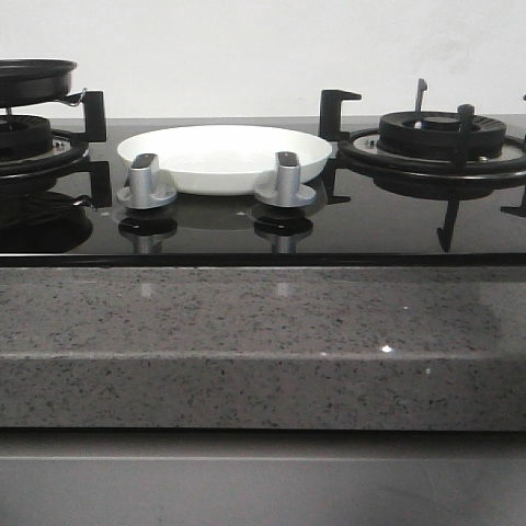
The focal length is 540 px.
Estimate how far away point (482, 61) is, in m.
0.754
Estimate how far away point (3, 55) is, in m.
0.763
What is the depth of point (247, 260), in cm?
31.0
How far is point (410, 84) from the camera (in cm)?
76.6
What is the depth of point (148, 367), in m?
0.233
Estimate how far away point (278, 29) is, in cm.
74.0
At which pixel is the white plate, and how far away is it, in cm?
(229, 164), 27.2 cm
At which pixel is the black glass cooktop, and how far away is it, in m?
(104, 213), 0.837 m
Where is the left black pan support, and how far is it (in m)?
(70, 163), 0.492 m
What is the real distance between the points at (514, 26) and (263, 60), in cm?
34.5
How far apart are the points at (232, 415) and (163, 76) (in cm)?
62.5
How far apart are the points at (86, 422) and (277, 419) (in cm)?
8.7
